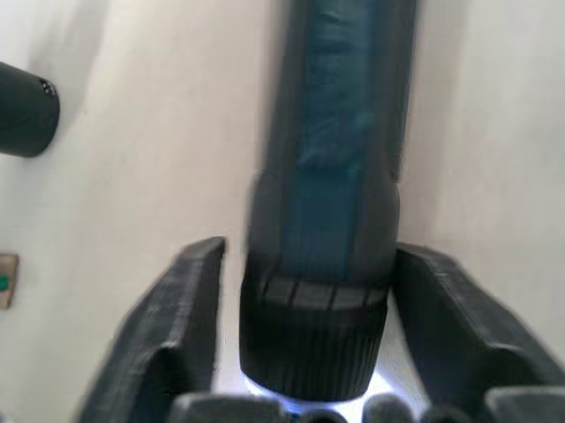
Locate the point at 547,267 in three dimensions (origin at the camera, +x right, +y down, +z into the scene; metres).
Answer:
(0.064, 0.015, 0.083)

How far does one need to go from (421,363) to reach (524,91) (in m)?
0.073

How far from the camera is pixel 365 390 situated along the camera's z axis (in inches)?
3.48

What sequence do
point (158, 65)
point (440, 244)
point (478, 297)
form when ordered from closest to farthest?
point (478, 297) < point (440, 244) < point (158, 65)

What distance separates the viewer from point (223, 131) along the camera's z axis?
12.8cm

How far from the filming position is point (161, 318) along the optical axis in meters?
0.061

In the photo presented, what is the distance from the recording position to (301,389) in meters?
0.083

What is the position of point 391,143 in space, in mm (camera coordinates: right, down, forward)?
(23, -14, 77)

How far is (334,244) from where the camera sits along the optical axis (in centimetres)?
7.6

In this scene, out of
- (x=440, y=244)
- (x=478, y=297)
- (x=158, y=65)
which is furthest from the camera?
(x=158, y=65)

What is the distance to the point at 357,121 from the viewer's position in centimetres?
7.4

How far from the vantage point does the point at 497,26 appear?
0.303 ft

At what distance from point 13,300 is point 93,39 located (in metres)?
0.147

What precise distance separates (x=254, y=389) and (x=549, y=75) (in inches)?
4.36

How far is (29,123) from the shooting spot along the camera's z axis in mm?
178

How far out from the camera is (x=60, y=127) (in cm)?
18.0

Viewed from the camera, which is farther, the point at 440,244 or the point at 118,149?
the point at 118,149

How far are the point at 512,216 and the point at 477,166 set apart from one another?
1.5 centimetres

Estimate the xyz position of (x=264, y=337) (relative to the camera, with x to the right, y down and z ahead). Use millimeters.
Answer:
(-5, 32, 84)

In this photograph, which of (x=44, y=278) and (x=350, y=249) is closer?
(x=350, y=249)

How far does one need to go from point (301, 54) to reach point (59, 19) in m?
0.186

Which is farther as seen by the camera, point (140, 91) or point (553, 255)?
point (140, 91)
